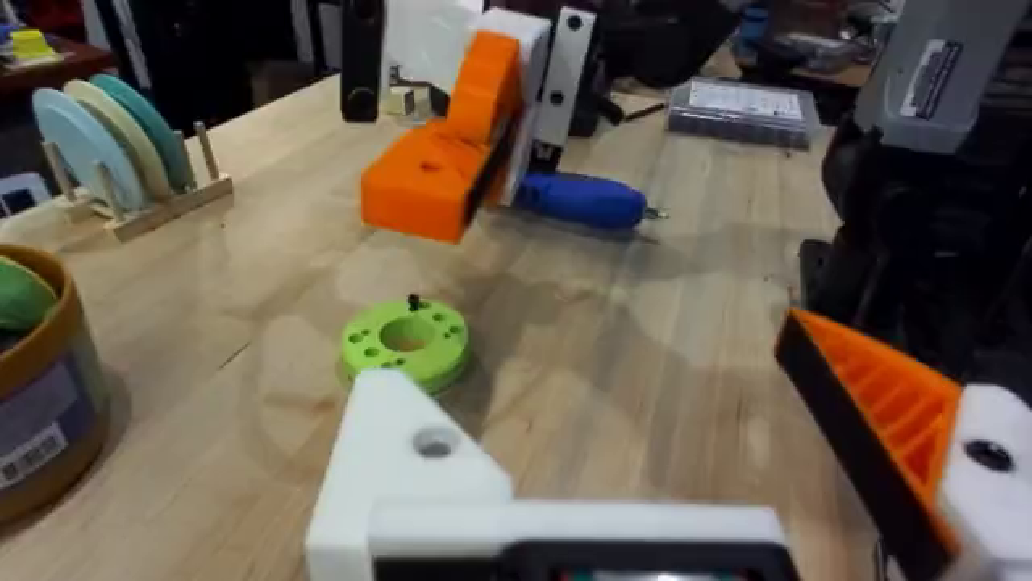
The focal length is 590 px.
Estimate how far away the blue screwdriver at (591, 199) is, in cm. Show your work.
Physical size ≈ 4.4 cm
Edges: (586, 224), (597, 178)
Apparent size = sqrt((597 - 586)^2 + (224 - 178)^2) = 47 px
Distance from the camera = focal length * physical size / apparent size = 590 * 4.4 / 47 = 55.2 cm
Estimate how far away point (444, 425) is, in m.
0.137
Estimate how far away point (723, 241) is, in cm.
56.8
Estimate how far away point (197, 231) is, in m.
0.533
